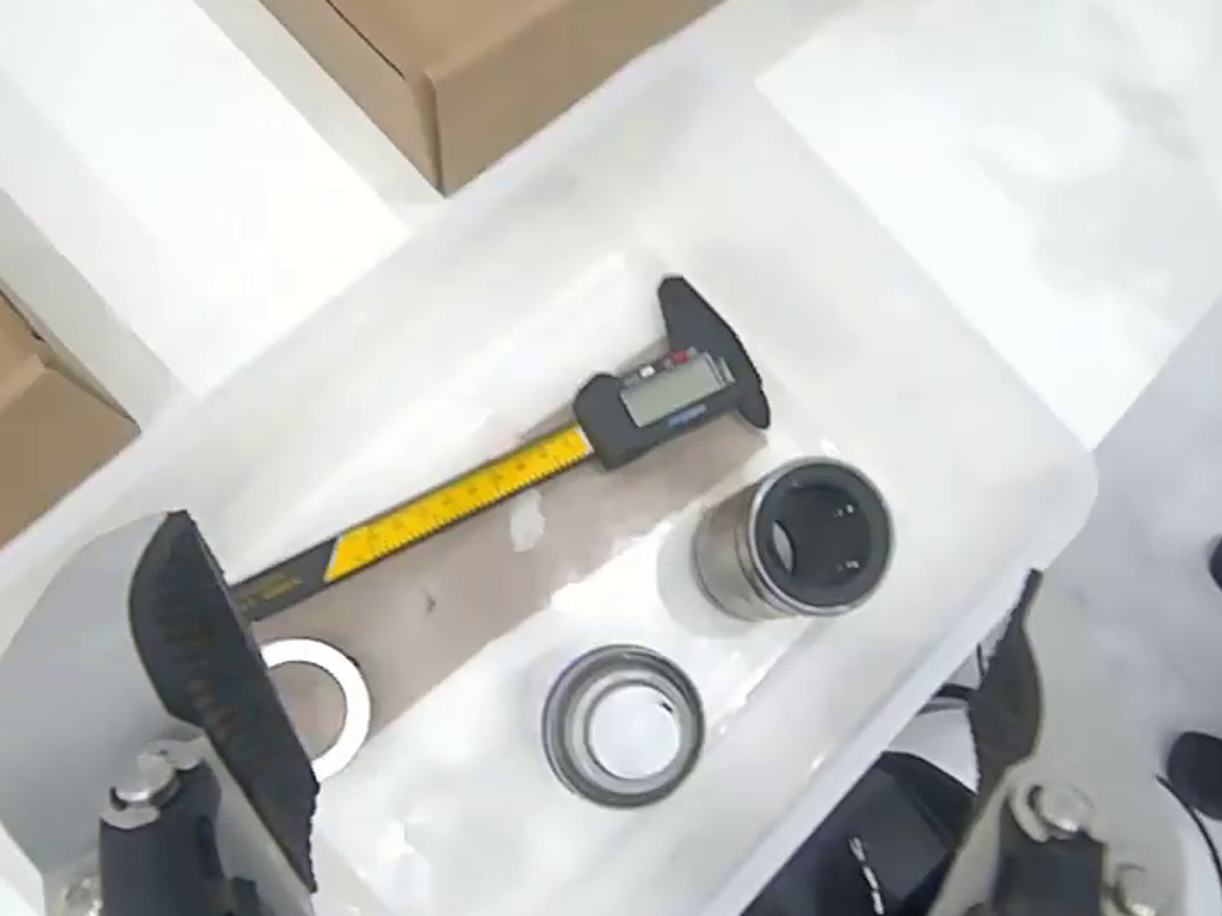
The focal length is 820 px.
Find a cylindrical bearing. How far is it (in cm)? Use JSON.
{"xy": [806, 537], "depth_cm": 29.1}
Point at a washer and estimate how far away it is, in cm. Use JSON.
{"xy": [315, 655], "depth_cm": 27.7}
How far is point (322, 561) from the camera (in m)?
0.290
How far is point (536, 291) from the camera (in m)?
0.331
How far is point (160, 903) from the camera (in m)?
0.075
